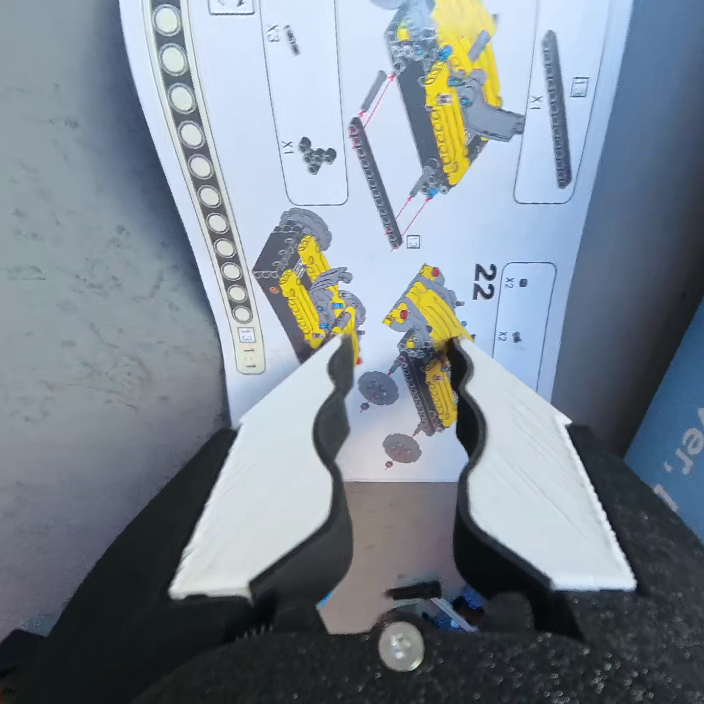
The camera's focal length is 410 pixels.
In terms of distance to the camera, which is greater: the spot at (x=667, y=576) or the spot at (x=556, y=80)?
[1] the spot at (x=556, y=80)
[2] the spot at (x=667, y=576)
1
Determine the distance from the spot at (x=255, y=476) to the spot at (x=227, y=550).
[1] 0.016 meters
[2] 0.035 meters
1
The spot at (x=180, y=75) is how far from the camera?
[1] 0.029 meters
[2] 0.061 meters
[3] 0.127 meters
3
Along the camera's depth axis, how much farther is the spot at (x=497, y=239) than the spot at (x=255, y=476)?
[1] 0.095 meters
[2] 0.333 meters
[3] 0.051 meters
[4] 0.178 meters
3
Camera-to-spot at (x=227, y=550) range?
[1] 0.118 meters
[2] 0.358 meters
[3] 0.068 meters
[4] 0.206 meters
3
